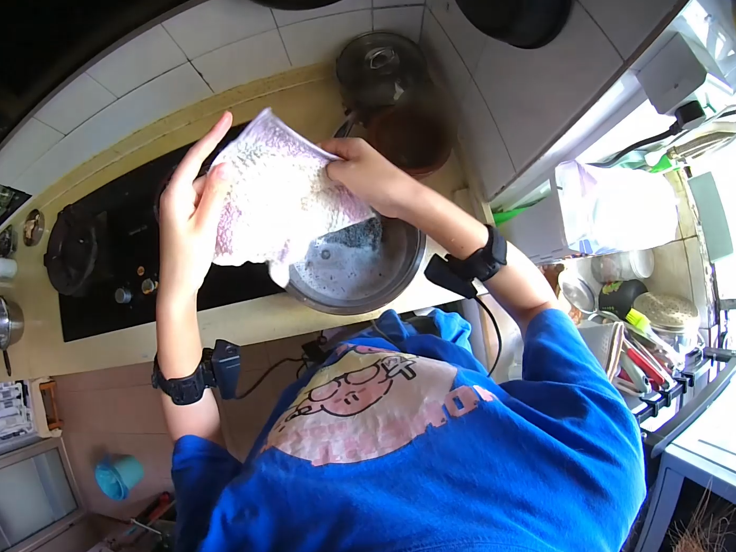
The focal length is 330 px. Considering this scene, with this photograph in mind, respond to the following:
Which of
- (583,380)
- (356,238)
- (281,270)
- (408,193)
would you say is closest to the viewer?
(583,380)

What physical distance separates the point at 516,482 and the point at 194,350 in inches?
11.98

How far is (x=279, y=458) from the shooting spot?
0.23m

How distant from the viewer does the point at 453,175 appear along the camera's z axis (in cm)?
67.0

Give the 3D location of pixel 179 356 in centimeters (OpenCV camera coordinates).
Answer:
(-17.7, 7.6, 26.5)

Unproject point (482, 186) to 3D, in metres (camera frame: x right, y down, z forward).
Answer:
(0.234, -0.179, 0.612)

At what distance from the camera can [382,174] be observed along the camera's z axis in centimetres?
31.4

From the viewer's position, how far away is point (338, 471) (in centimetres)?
21.0

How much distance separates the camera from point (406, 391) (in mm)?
273

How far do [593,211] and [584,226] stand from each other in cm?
2.4

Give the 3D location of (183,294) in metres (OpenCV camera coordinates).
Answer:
(-0.157, 0.015, 0.247)

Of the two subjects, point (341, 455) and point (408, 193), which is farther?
point (408, 193)

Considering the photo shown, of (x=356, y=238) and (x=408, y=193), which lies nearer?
(x=408, y=193)

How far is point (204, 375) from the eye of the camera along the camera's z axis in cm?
30.2

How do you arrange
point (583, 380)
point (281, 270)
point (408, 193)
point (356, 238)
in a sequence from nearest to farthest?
point (583, 380)
point (408, 193)
point (281, 270)
point (356, 238)

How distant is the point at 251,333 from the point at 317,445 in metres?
0.45

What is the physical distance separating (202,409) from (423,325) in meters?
0.35

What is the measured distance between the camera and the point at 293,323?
2.119ft

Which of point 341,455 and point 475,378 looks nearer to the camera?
point 341,455

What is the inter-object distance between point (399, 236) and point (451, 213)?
11.82 inches

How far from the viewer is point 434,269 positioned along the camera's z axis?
15.28 inches

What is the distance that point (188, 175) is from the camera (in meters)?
0.23

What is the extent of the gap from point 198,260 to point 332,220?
17.3 centimetres
